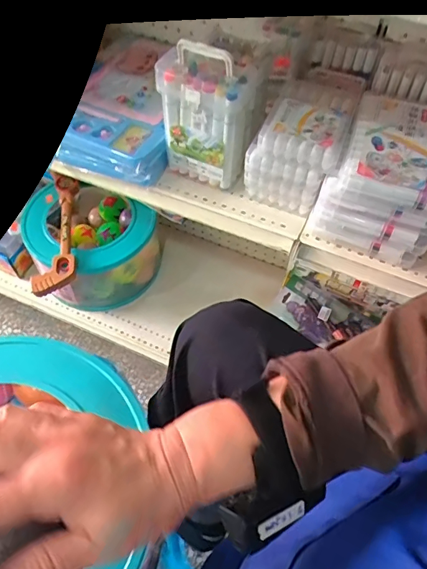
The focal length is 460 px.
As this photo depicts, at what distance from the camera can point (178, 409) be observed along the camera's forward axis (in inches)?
20.99

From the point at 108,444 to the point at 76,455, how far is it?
0.020 m

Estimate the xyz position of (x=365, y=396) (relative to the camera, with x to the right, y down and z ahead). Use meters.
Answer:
(0.094, 0.069, 0.282)

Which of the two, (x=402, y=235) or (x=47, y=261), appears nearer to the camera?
(x=402, y=235)

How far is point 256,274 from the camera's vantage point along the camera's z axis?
4.022ft

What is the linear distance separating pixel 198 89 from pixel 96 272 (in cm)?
55.8

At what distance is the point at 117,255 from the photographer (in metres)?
1.038

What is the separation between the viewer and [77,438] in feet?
0.846

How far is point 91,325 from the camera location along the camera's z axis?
1.096 m

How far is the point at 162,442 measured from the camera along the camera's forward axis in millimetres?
274

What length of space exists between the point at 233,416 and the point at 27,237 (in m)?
0.887

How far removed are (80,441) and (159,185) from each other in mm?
512

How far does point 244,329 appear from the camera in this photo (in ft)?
1.595

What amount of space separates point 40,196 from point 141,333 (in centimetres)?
42.1

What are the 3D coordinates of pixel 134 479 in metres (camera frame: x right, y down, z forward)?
(-0.043, 0.106, 0.248)

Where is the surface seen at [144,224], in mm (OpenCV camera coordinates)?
(-160, -140, 1066)

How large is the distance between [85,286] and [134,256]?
0.128 metres

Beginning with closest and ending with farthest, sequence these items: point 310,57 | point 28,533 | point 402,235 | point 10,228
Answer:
point 28,533
point 402,235
point 310,57
point 10,228

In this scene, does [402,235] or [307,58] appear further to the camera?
[307,58]

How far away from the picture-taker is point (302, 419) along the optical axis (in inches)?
10.57

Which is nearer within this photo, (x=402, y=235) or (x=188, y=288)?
(x=402, y=235)

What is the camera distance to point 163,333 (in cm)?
108.8

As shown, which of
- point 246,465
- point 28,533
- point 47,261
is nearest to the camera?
point 28,533
